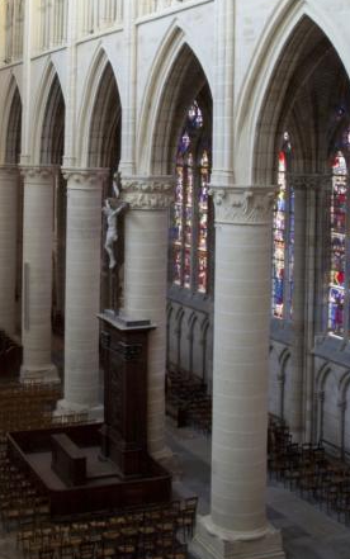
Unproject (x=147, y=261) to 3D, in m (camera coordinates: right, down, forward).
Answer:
(-0.63, -0.42, 21.89)

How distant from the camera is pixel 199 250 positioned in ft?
99.2

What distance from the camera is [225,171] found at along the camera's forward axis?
56.3 feet

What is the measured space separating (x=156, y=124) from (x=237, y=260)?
5.22 m

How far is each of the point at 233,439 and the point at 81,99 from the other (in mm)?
11369

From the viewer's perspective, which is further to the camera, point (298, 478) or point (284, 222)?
point (284, 222)

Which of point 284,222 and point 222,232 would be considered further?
point 284,222

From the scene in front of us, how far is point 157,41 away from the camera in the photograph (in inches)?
799

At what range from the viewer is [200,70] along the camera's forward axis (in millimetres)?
21093

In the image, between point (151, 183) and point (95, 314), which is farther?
point (95, 314)

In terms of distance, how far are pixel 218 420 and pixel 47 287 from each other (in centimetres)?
1346

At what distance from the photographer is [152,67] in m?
20.5

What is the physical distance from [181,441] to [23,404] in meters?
4.74

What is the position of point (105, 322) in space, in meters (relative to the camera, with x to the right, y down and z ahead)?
(-1.62, 0.99, 22.58)

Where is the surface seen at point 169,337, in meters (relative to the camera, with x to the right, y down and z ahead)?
(-0.21, 1.88, 32.17)

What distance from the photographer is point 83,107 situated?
82.6ft

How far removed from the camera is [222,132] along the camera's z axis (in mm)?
17158

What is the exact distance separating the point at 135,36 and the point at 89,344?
8.65 m

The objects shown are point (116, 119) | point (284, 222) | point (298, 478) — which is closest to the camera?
point (298, 478)

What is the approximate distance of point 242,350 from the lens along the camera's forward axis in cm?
1744

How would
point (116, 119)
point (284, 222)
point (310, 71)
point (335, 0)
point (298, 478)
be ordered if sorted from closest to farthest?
point (335, 0), point (310, 71), point (298, 478), point (284, 222), point (116, 119)

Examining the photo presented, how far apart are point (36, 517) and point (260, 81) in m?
9.66

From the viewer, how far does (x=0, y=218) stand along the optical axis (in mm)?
34650
